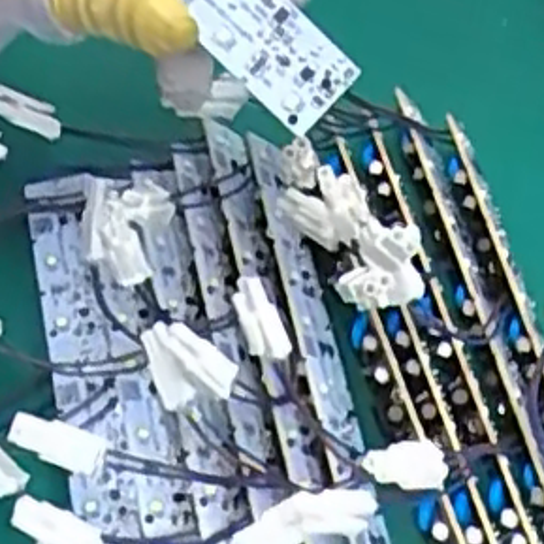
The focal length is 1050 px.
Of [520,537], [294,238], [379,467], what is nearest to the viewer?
[379,467]

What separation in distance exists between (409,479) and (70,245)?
170mm

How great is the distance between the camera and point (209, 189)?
0.377 meters

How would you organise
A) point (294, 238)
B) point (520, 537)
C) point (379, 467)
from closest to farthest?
point (379, 467)
point (520, 537)
point (294, 238)

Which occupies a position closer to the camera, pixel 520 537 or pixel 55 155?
pixel 520 537

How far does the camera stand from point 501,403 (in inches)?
13.19

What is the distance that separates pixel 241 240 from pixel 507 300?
3.70 inches

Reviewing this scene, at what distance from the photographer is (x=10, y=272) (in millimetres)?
391

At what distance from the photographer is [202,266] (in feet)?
1.204

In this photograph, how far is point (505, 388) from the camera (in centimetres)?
33.9

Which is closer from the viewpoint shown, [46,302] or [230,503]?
[230,503]

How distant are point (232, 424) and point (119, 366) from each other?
0.141 ft

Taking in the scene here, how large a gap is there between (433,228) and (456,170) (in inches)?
1.03

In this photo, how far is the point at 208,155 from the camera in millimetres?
389

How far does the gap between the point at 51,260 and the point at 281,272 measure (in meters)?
0.084

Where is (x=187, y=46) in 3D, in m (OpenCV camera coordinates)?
(-0.021, -0.057, 0.265)

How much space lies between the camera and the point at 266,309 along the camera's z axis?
0.317 metres

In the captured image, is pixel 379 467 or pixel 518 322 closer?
pixel 379 467

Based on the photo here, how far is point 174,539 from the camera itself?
1.096 feet

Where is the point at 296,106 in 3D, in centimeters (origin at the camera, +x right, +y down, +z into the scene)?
(0.6, -4.3, 27.0)

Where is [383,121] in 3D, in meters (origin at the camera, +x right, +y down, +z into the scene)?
(0.041, -0.055, 0.385)

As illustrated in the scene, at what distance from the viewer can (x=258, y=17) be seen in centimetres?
26.7

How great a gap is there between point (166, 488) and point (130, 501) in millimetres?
14
